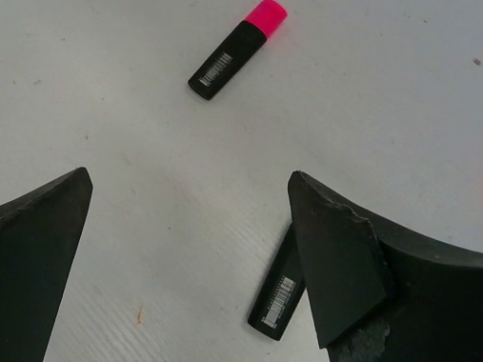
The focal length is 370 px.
> whats the distance gripper tips -> the pink highlighter near (x=251, y=33)
Answer in centimetres.
The gap is 19.5 centimetres.
